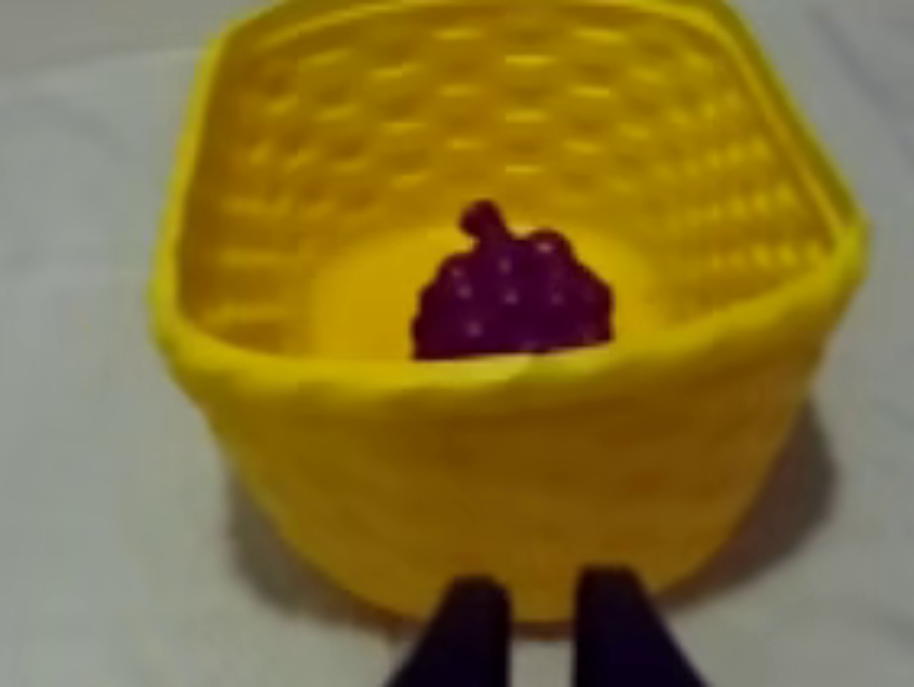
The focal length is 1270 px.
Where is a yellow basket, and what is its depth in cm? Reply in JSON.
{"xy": [552, 92], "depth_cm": 46.5}
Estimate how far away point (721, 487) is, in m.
0.324
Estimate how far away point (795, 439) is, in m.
0.404
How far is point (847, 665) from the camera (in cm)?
33.5
